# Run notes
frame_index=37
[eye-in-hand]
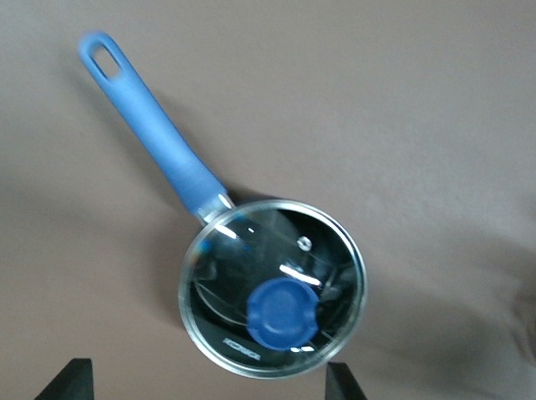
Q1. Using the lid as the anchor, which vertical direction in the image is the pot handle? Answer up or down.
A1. up

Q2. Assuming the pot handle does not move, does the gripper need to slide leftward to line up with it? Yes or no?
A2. Yes

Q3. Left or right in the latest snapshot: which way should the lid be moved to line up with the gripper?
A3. left

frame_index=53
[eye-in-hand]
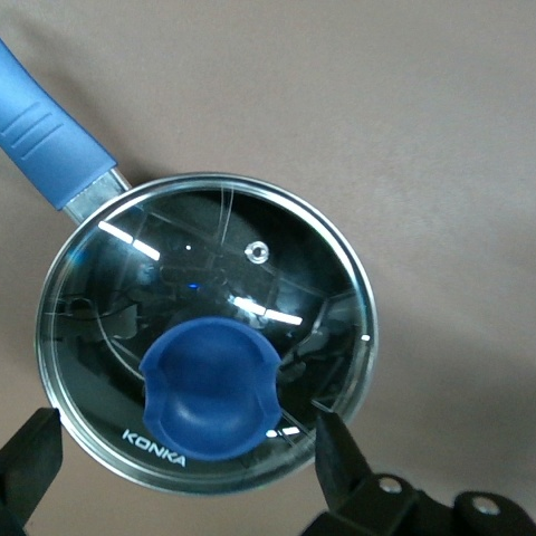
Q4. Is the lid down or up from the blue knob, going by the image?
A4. up

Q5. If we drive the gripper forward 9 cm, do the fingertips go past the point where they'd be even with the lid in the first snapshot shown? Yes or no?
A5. No

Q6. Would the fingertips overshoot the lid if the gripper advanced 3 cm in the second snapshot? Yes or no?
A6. No

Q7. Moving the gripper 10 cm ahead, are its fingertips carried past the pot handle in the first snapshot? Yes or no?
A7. No

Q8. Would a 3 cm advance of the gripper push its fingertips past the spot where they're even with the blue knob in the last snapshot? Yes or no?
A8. Yes

